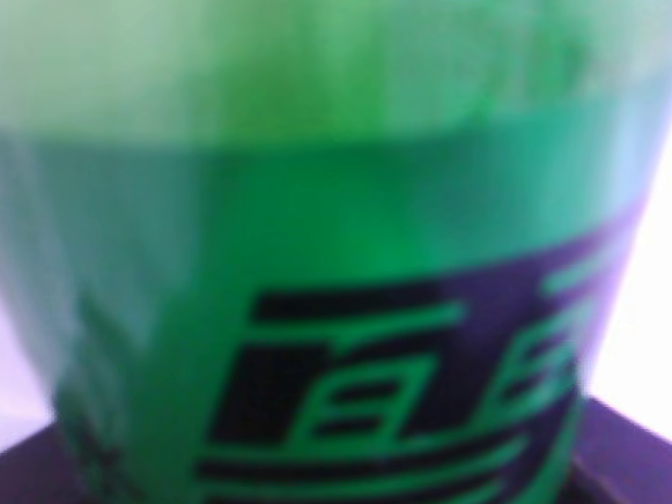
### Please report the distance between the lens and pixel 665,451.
Close to 0.067 m.

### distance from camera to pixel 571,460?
0.066 m, roughly.

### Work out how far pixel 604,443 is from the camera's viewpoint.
0.070 m or so.

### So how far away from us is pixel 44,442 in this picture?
Pixel 44,442 sits about 0.073 m away.

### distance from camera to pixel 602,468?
About 0.064 m.

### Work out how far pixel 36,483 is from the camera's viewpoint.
Approximately 0.064 m.

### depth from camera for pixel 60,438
I'd estimate 0.075 m.

